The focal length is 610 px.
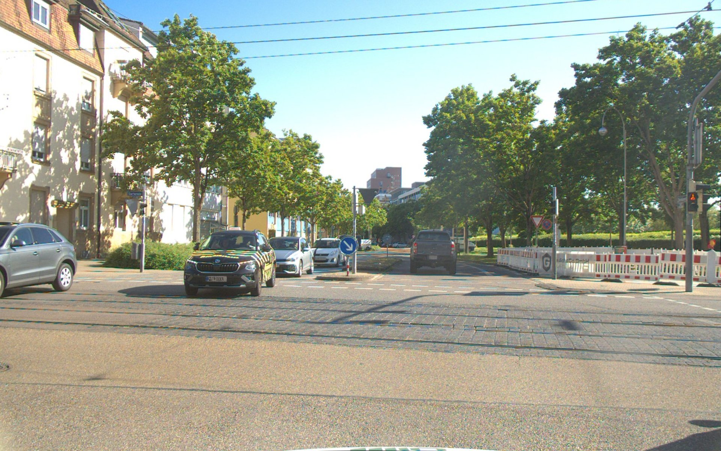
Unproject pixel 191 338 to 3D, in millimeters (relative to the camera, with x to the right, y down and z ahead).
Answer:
(-2350, 1495, 8132)

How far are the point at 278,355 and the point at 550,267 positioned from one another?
21.7m

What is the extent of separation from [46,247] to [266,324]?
7487 mm

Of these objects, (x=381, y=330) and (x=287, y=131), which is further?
(x=287, y=131)

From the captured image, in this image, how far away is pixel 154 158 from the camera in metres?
32.3

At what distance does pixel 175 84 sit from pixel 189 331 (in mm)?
24498

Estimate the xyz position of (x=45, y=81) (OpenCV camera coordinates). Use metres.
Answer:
(-17.41, -7.26, 32.93)

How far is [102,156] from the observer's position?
38056 millimetres

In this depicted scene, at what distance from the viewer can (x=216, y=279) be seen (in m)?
13.7

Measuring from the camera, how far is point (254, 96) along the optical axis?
1387 inches

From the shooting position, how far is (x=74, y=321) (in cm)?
964

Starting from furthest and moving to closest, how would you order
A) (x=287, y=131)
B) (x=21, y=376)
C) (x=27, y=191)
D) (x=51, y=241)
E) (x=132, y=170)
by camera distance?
(x=287, y=131) → (x=132, y=170) → (x=27, y=191) → (x=51, y=241) → (x=21, y=376)

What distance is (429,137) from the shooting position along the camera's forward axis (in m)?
53.8

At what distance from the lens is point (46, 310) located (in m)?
11.2

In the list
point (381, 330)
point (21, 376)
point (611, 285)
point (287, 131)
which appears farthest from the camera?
point (287, 131)

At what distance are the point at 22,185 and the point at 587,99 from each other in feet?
98.5

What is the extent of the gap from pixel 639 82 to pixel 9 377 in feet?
101

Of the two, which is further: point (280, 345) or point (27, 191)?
point (27, 191)

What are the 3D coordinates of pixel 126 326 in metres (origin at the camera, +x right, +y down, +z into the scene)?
(-3.69, 1.53, 9.32)

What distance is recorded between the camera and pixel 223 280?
45.1ft

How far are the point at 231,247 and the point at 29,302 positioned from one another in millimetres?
4823

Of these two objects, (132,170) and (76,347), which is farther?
(132,170)

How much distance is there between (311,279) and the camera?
2062 centimetres
